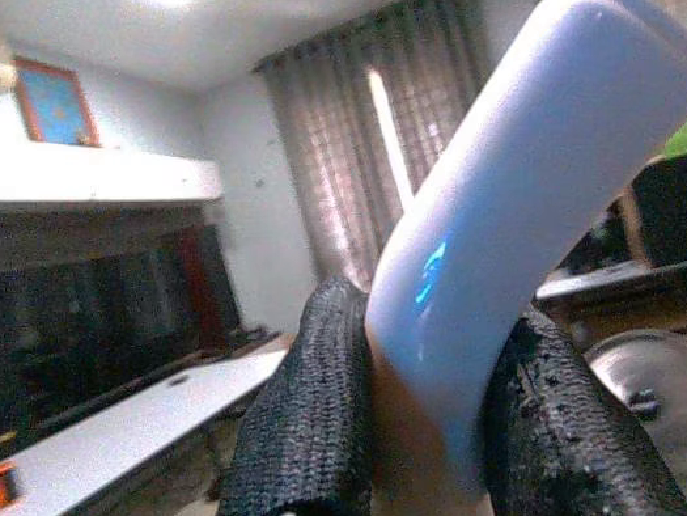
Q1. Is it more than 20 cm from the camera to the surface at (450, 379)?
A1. no

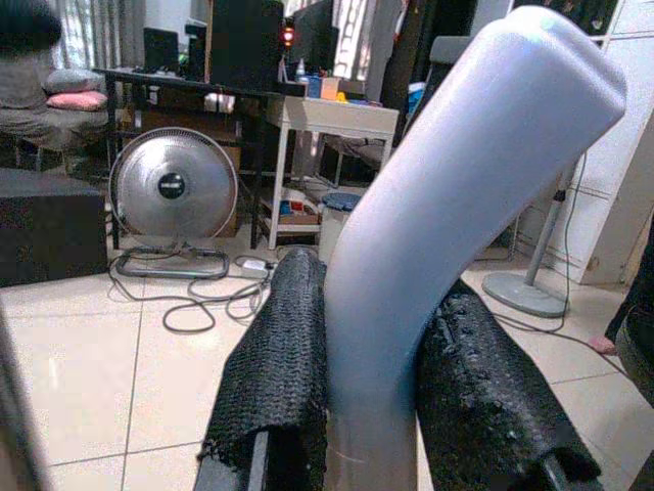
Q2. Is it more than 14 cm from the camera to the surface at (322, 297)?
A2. no

